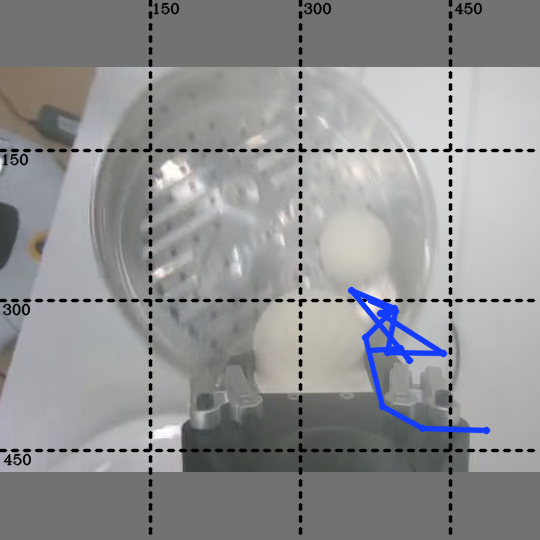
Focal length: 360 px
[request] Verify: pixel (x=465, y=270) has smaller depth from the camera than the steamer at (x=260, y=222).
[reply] No
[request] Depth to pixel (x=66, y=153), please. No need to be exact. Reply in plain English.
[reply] Close to 122 cm.
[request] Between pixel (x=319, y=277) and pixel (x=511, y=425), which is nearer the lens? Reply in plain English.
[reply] Pixel (x=319, y=277) is closest.
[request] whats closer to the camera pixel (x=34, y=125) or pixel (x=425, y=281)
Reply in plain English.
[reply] Pixel (x=425, y=281) sits closer.
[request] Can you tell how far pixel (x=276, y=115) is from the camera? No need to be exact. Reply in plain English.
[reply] I'd estimate 38 cm.
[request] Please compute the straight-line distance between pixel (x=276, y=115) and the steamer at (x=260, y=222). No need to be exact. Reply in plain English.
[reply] That's roughly 11 cm.
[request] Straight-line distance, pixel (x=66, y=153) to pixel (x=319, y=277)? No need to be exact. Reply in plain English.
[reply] The distance is about 116 cm.
